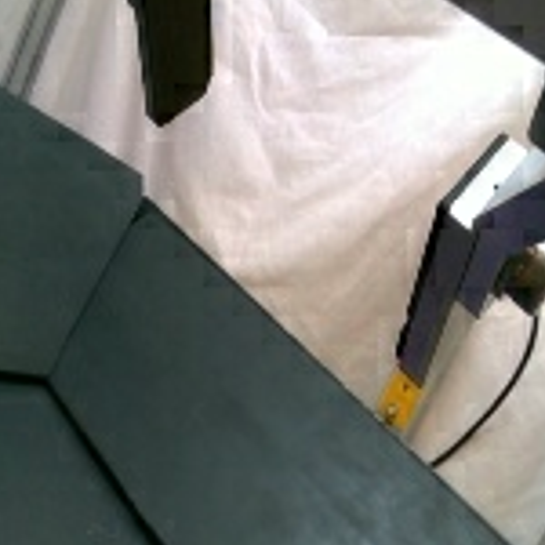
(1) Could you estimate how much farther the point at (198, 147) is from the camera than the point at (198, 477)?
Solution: Depth difference is 28.7cm.
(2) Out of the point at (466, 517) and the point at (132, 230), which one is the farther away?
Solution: The point at (132, 230).
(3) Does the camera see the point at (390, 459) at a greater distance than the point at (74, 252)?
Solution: Nope.
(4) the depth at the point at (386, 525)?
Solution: About 45.7cm from the camera.
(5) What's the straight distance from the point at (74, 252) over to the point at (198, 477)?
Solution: 22.9cm
